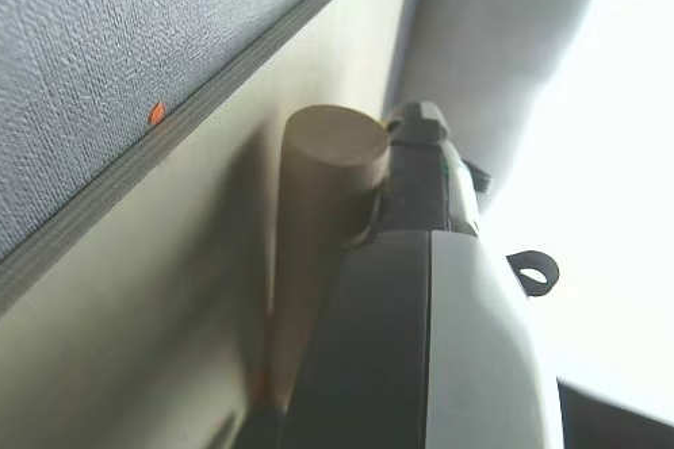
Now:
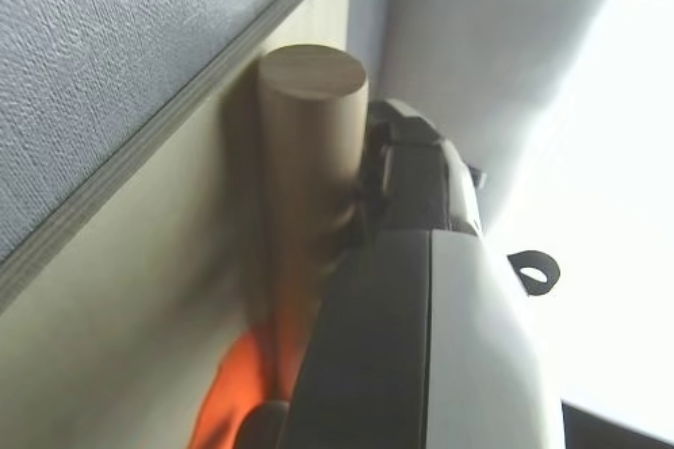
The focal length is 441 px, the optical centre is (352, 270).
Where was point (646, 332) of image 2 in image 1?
[630, 301]
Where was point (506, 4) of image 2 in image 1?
out of view
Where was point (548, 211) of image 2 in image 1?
[546, 181]
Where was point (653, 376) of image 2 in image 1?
[636, 348]
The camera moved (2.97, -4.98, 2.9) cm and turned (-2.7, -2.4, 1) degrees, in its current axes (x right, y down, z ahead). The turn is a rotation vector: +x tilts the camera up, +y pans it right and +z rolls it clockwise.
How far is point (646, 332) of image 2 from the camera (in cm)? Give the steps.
Same point in image 1: (630, 301)
Lens distortion: small
Corrected for the turn = (630, 301) rotated by (2.7, 2.4, -1) degrees = (656, 276)
Parallax in y = 276 - 332 = -56 px
Pixels from centre = 276 - 270 = 6 px
Depth = (focal length · move down - pixels from centre · move ahead) / parallax = (441 · (-4.98) - 6 · 2.9) / (-56) = (-2196.18 - 17.4) / (-56) = -2213.58 / (-56) = 39.5 cm
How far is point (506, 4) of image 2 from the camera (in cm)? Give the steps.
Same point in image 1: out of view, so can't triangulate
Depth by eye ≈ 21.8 cm
